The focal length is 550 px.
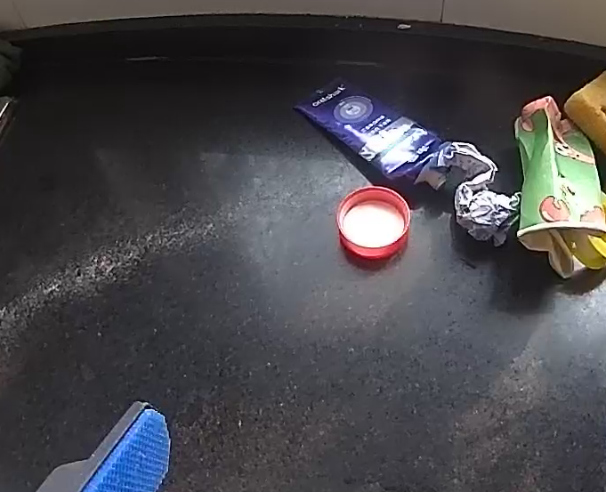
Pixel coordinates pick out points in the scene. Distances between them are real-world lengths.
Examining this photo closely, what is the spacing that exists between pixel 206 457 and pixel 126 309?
0.125 m

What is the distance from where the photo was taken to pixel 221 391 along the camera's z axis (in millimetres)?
348

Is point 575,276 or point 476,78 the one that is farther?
point 476,78

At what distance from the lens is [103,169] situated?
0.459 meters

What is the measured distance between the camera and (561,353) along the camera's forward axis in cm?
33.0

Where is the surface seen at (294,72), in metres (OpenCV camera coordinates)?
(-0.011, -0.161, 0.491)

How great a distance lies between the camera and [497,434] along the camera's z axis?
0.311m

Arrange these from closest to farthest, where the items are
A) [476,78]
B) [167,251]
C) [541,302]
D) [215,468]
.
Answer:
[215,468], [541,302], [167,251], [476,78]

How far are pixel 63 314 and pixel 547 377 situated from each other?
1.158ft

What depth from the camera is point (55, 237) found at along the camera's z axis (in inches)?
16.90

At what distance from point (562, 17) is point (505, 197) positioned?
19.2cm

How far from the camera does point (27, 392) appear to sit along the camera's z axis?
1.189 feet

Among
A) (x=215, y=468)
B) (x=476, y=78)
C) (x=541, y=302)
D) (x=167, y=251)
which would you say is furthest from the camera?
(x=476, y=78)

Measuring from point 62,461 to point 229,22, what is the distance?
396 mm

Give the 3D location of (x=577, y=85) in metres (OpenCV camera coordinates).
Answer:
(0.250, -0.151, 0.445)

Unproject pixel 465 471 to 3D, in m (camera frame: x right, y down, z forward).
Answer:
(0.096, 0.138, 0.302)

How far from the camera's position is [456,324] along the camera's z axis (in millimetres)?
351

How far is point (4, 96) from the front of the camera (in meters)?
0.533

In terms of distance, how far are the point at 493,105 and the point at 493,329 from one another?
0.209 meters

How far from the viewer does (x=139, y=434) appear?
0.108 m

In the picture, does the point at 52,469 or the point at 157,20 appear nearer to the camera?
the point at 52,469

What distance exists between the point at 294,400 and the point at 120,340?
5.32 inches

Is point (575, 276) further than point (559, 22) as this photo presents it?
No
